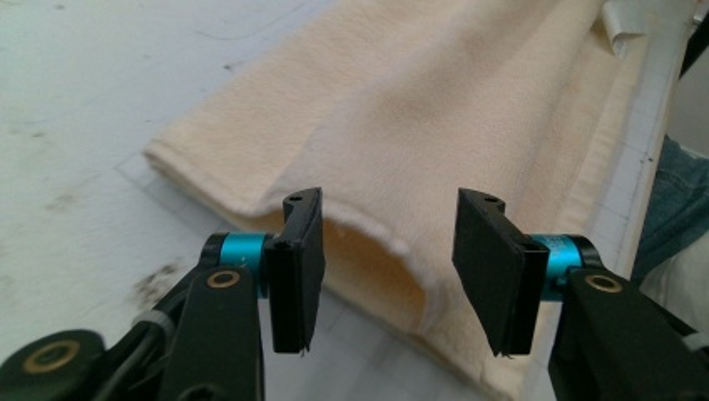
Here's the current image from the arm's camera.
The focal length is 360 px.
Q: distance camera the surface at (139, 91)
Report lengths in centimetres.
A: 22.6cm
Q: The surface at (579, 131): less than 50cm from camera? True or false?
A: true
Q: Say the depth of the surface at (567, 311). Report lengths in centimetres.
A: 6.9cm
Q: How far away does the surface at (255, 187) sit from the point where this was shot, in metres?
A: 0.169m
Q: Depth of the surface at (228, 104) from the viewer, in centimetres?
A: 19.1cm
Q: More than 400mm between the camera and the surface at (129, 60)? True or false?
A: false
